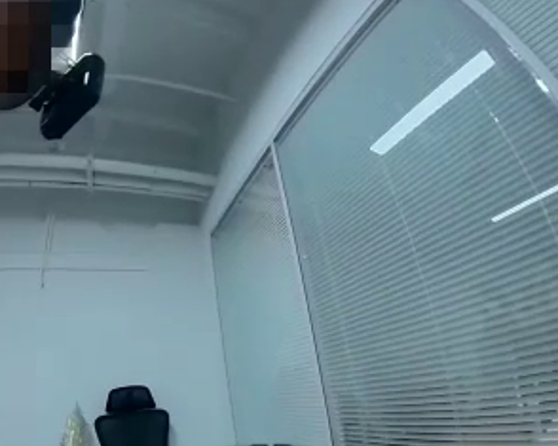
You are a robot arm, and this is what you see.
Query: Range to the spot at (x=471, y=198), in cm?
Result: 73.4 cm
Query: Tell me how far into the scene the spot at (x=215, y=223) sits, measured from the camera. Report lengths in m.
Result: 2.443 m
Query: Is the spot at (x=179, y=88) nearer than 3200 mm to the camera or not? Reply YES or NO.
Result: YES
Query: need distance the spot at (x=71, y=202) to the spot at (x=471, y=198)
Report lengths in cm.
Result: 293.0 cm
